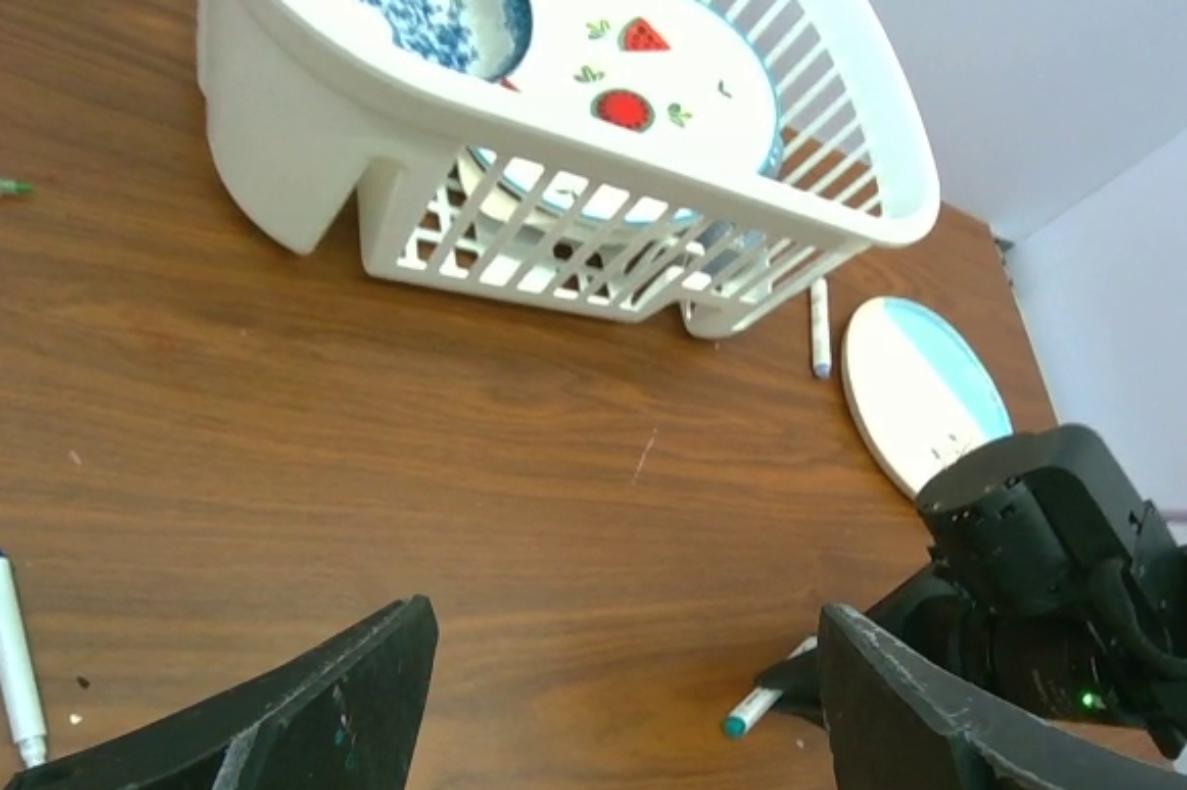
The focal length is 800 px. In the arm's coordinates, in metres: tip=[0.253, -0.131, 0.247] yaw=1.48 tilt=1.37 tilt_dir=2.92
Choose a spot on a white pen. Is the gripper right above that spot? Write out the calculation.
White pen: pixel (15, 660)
Where the gripper would land: (334, 781)
Gap right in the picture ≈ -0.116 m
Gap up in the picture ≈ 0.031 m
Picture right, in the arm's axes = (cos(yaw), sin(yaw)) = (cos(1.48), sin(1.48)) = (0.091, 0.996)
Picture up, in the arm's axes = (-sin(yaw), cos(yaw)) = (-0.996, 0.091)
Move = gap right * picture right + gap up * picture up = -0.116 * (0.091, 0.996) + 0.031 * (-0.996, 0.091) = (-0.041, -0.113) m
New position = tip + move = (0.253, -0.131) + (-0.041, -0.113) = (0.212, -0.244) m
Distance to move = sqrt((-0.041)^2 + (-0.113)^2) = 0.120 m
Lined up (within 0.02 m)? 0.120 >= 0.02, so no
